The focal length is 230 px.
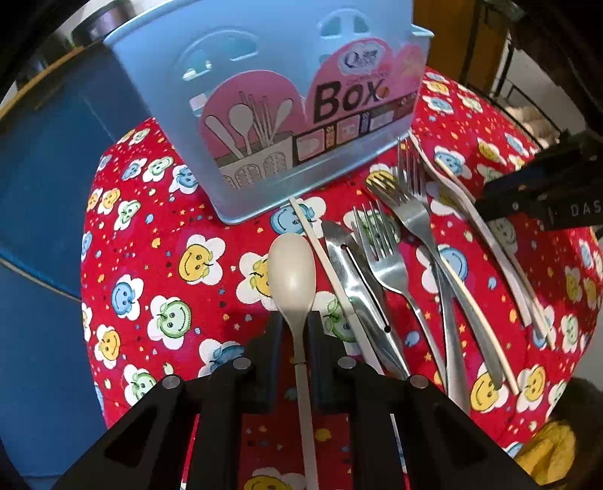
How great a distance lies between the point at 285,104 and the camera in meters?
0.095

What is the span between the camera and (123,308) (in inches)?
5.68

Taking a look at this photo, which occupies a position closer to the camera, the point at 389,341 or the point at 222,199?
the point at 389,341

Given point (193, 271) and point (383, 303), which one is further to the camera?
point (193, 271)

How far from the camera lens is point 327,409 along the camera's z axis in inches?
2.55

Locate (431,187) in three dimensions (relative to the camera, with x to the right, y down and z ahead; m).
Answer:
(0.104, -0.055, 0.153)

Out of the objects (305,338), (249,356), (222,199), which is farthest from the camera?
(222,199)

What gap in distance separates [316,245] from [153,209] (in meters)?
0.150

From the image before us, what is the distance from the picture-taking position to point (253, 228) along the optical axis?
6.10 inches

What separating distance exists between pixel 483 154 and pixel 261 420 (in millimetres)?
294

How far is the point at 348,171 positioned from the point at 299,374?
14.3cm

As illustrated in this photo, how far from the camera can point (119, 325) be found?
0.457 feet

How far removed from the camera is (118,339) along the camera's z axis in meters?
0.135

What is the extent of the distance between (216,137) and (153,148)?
0.200 metres

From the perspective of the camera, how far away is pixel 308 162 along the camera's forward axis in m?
0.140

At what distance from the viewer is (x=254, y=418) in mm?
108

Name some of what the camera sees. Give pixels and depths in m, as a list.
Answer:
- chopstick (323,259): 0.138 m
- steel knife (358,286): 0.130 m
- light blue utensil box (263,94): 0.085 m
- beige fork (483,224): 0.122 m
- beige spoon (291,271): 0.131 m

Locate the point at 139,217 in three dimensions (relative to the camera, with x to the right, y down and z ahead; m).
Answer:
(-0.144, -0.037, 0.176)
